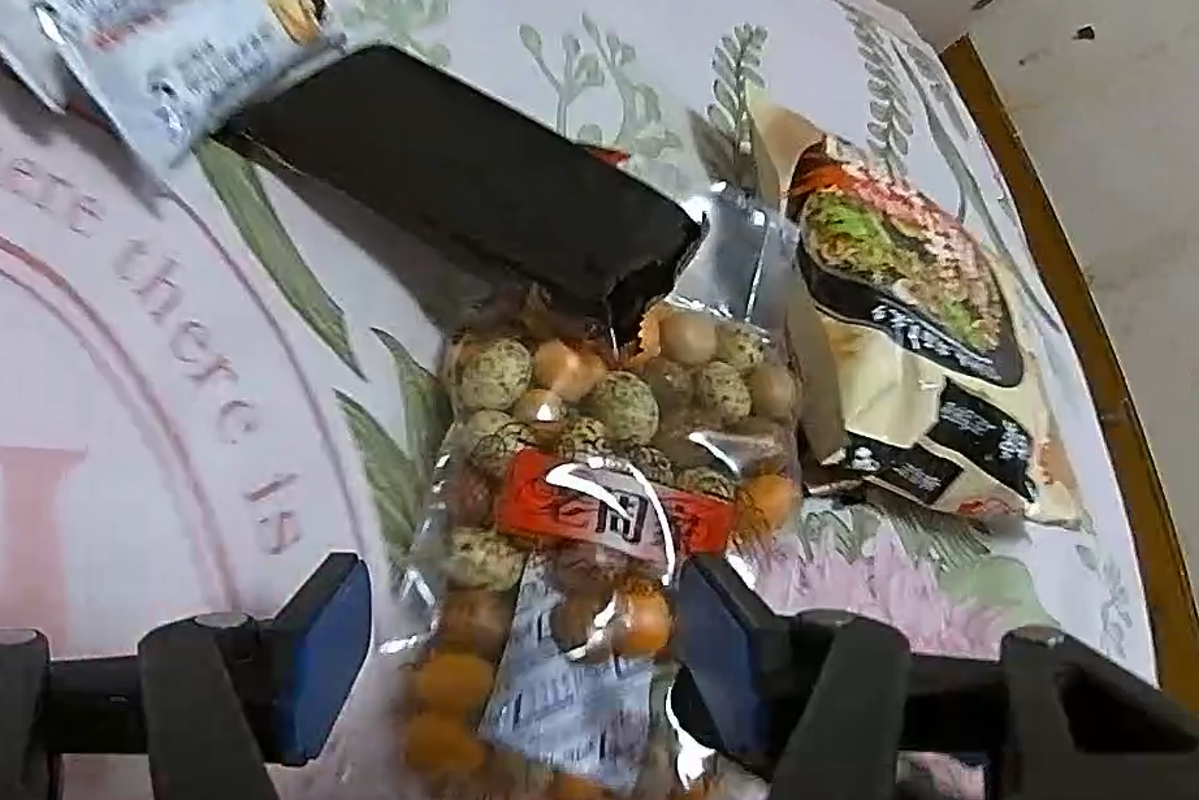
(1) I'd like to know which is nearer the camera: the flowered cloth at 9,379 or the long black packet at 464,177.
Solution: the flowered cloth
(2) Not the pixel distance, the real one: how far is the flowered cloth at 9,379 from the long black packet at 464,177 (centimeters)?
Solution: 12.3 centimeters
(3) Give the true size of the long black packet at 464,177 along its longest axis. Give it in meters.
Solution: 0.118 meters
